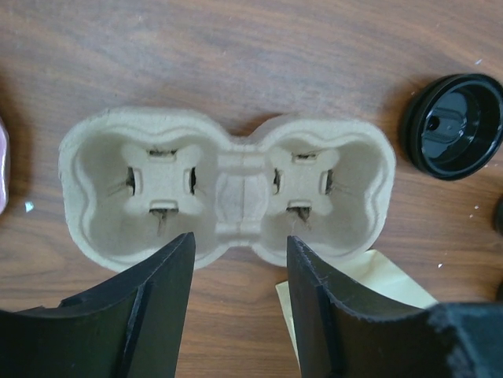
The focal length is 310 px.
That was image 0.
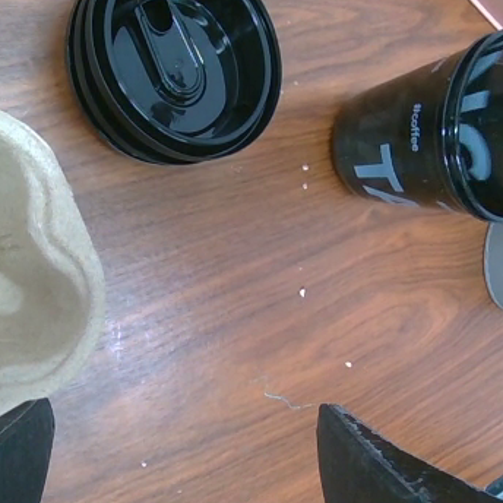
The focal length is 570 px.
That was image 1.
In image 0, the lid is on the right.
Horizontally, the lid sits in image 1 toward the left.
